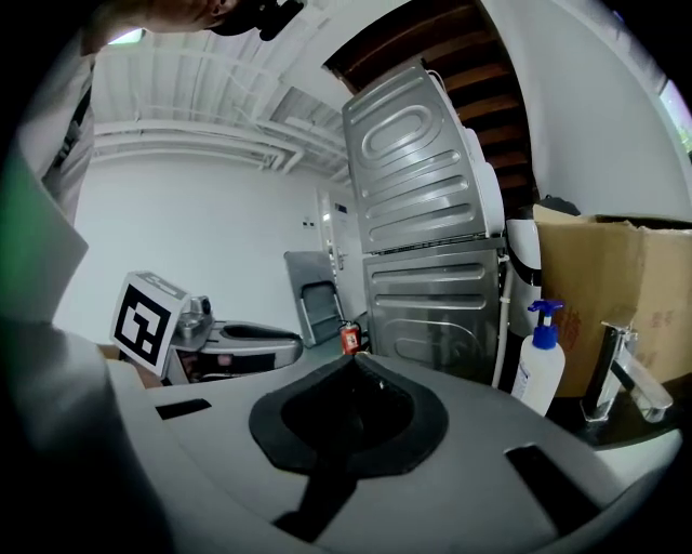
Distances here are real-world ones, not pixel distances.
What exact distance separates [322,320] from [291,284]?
1.843 feet

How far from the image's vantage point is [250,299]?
1497 mm

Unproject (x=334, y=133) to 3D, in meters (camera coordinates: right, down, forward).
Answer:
(-0.195, -1.552, 1.447)

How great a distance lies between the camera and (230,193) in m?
1.404

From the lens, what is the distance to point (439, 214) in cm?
46.0

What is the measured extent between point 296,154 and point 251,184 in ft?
2.069

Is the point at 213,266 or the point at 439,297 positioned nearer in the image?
the point at 439,297

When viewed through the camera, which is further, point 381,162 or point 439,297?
point 381,162

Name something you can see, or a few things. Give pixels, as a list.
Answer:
- bottle [539,370]

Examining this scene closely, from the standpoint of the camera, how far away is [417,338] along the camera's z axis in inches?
22.10

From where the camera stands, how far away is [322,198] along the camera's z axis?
7.467ft

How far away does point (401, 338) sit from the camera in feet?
1.991

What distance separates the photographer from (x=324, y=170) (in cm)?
229.9

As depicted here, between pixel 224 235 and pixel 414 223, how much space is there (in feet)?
5.653

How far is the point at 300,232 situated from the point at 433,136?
1.858m

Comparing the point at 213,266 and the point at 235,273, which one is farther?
the point at 235,273

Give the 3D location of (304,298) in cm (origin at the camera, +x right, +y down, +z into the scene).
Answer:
(-52.7, 24.9, 173.6)

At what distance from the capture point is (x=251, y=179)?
1564 mm
